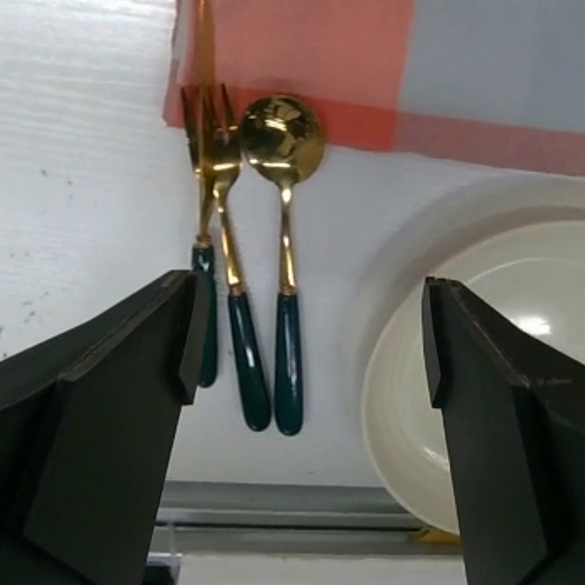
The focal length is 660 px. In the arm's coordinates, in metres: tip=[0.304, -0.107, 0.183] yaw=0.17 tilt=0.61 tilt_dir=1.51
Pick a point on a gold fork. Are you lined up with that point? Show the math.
Gold fork: at (220, 120)
Where the gripper would land if it went straight down: (270, 157)
Error right in the image ≈ -0.022 m
Error up in the image ≈ 0.016 m
Image right, in the arm's axes = (cos(yaw), sin(yaw)) = (cos(0.17), sin(0.17)) = (0.986, 0.169)
Image up, in the arm's axes = (-sin(yaw), cos(yaw)) = (-0.169, 0.986)
Move = error right × image right + error up × image up = -0.022 × (0.986, 0.169) + 0.016 × (-0.169, 0.986) = (-0.024, 0.012) m
New position = tip + move = (0.304, -0.107) + (-0.024, 0.012) = (0.280, -0.095) m
Distance to move = √((-0.024)² + 0.012²) = 0.027 m
Lined up (within 0.02 m)? 0.027 ≥ 0.02, so no
